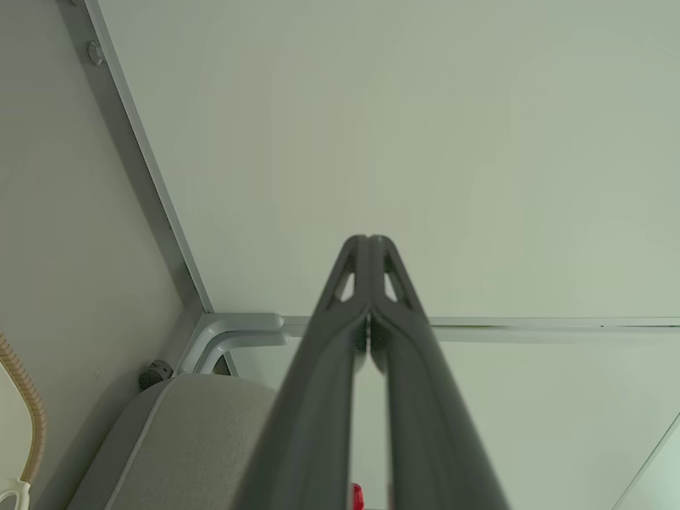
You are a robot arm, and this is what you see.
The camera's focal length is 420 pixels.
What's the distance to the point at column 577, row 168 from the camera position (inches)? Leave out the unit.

24.1

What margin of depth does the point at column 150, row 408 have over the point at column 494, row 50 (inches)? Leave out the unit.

7.0

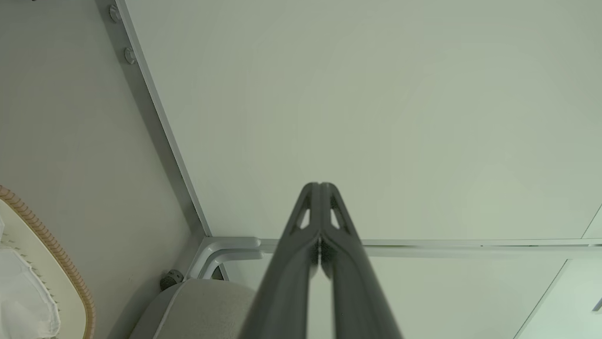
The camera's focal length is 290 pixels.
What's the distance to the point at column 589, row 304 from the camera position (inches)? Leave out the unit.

32.7

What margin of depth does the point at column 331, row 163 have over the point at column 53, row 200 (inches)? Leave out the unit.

8.7

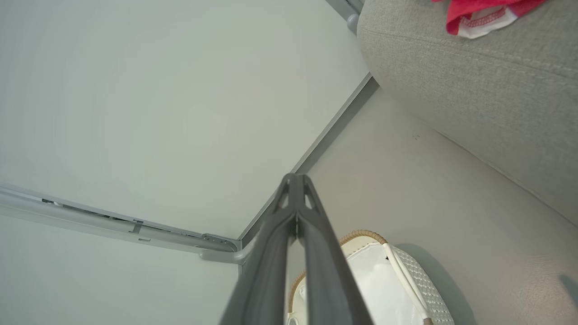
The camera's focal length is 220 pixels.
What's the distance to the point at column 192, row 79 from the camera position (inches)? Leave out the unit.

23.6

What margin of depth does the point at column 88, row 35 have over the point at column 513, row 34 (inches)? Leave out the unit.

13.1

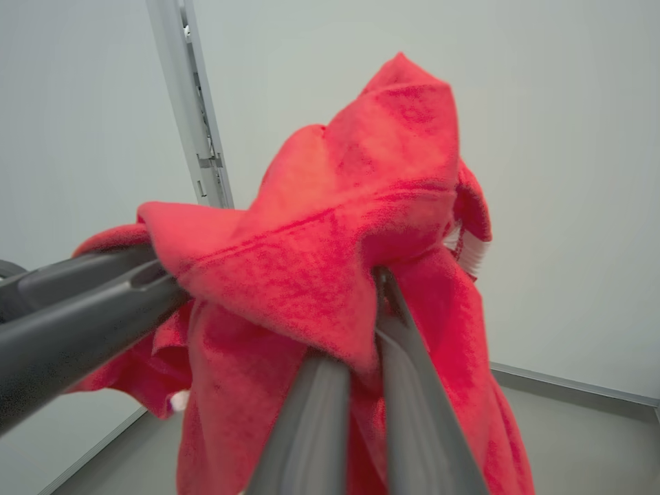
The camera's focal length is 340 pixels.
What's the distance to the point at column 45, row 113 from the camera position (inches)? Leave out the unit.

19.2

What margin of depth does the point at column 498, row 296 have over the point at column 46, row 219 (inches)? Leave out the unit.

4.5

